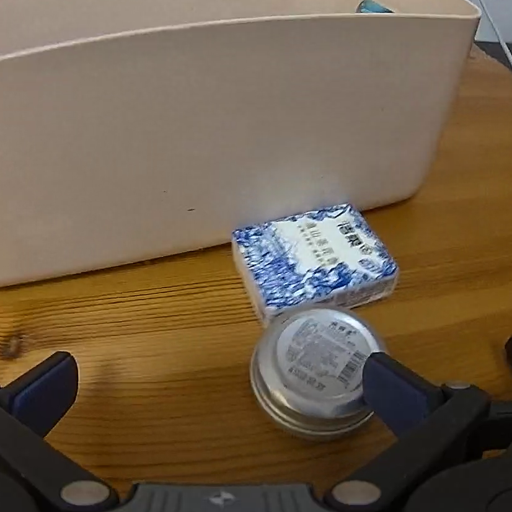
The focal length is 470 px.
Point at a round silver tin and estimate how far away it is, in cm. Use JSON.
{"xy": [308, 359], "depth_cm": 15.4}
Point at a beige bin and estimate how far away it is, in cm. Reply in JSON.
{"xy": [67, 118], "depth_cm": 14.5}
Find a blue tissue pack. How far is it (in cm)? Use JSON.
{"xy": [326, 255], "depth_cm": 19.6}
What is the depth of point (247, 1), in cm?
31.5
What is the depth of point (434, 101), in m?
0.192
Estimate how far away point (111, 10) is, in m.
0.294
